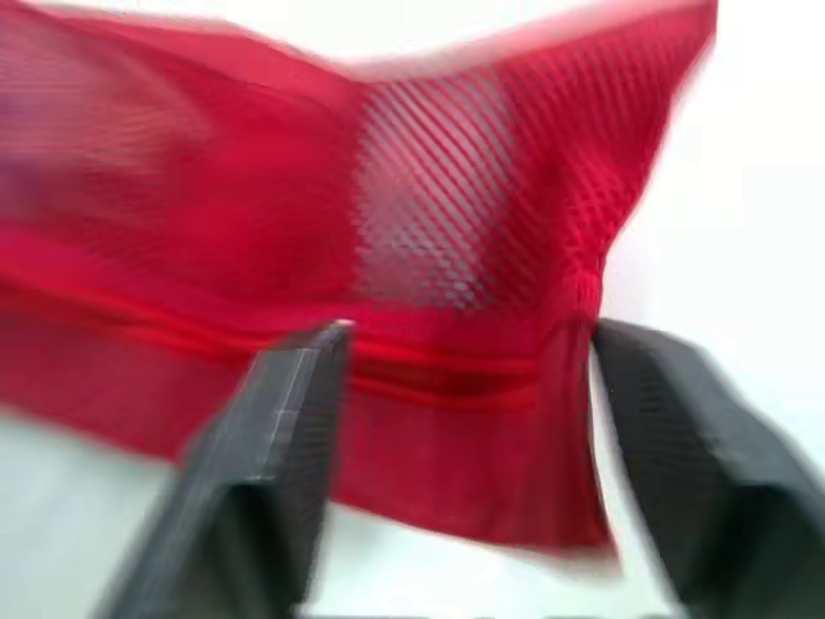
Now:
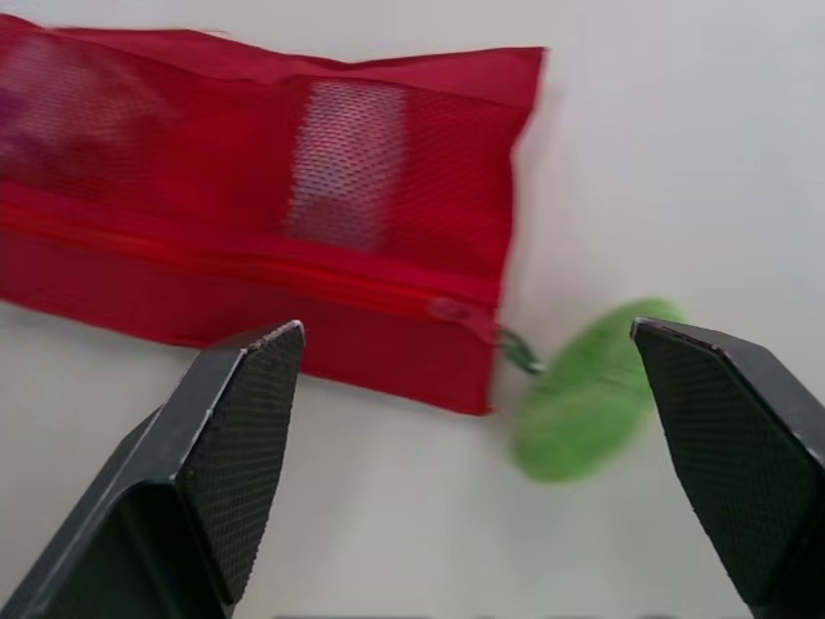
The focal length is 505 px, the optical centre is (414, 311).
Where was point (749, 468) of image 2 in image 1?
on the gripper
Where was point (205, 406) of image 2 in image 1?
on the gripper
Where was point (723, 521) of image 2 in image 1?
on the gripper
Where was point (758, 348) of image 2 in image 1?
on the gripper
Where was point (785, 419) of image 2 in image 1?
on the gripper
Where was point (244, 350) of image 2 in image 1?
on the gripper
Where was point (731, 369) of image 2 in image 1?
on the gripper
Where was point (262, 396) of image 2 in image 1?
on the gripper
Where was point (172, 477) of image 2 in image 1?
on the gripper
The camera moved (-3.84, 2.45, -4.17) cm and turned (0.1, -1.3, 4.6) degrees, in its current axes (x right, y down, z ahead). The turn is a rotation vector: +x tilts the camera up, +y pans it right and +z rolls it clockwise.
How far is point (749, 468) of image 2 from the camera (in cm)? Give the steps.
In image 1: it moves with the camera, so can't triangulate
Estimated depth ≈ 6.7 cm
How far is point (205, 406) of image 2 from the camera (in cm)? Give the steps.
In image 1: it moves with the camera, so can't triangulate
Estimated depth ≈ 6.3 cm
